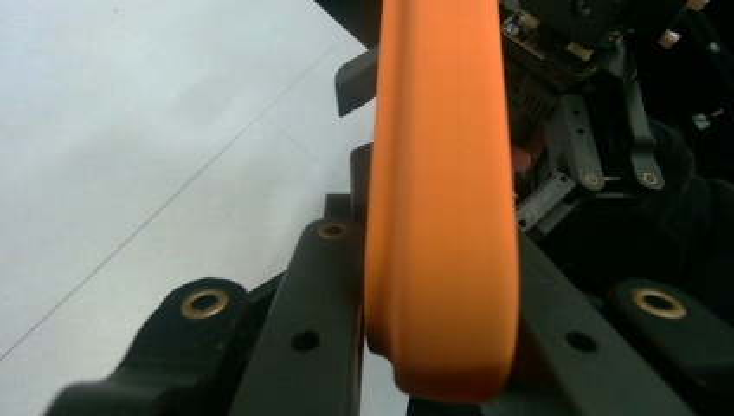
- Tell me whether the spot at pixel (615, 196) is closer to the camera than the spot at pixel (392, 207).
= No
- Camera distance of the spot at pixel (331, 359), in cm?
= 5.2
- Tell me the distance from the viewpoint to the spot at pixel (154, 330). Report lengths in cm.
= 5.8
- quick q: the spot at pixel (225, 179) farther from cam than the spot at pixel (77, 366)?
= Yes
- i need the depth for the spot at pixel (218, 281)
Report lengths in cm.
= 7.0
